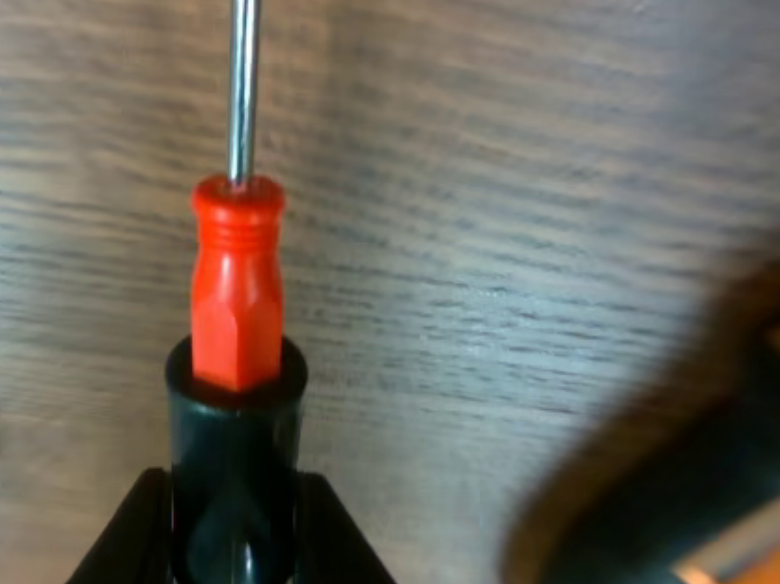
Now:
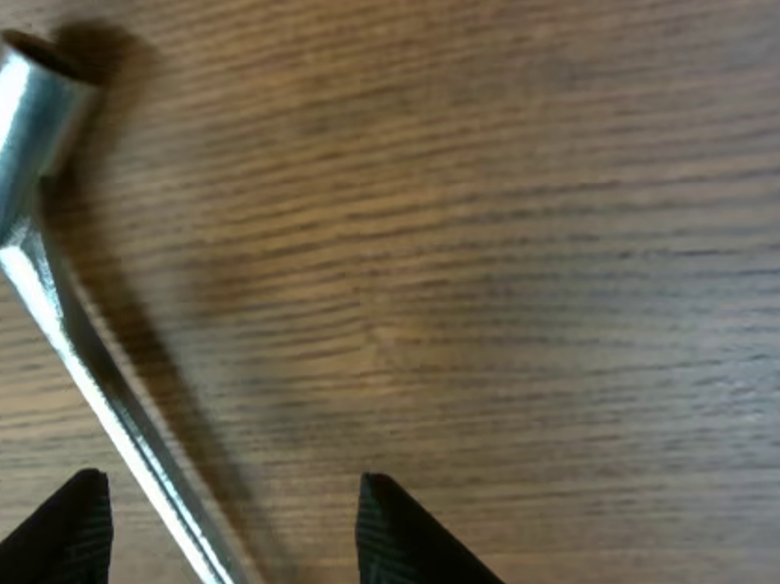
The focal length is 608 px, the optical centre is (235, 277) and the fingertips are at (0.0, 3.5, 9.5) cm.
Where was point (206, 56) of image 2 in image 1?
out of view
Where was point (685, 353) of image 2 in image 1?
[434, 267]
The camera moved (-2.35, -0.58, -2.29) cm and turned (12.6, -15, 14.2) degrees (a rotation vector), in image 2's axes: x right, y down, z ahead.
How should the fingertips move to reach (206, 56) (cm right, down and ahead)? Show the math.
Same point in image 1: out of view, so can't triangulate
Estimated depth: about 9.6 cm
Right of the camera = (x - centre x) * depth / focal length = (206 - 235) * 9.6 / 608 = -0.5 cm
Down from the camera = (y - centre y) * depth / focal length = (56 - 277) * 9.6 / 608 = -3.5 cm
From the fingertips = (right, down, depth) - fingertips = (-0.5, -3.5, 9.6) - (0.0, 3.5, 9.5) = (-0.5, -7.0, 0.1) cm
Is that point where the fingertips would close? no
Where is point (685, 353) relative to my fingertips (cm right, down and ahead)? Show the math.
Same point in image 1: (434, 267)
Lens distortion: too large to triangulate
Estimated depth: about 10.2 cm
Right of the camera: about 7.7 cm
Down from the camera: about 1.3 cm
From the fingertips = (right, down, depth) - fingertips = (7.7, 1.3, 10.2) - (0.0, 3.5, 9.5) = (7.7, -2.2, 0.7) cm
Is that point where the fingertips would close? no
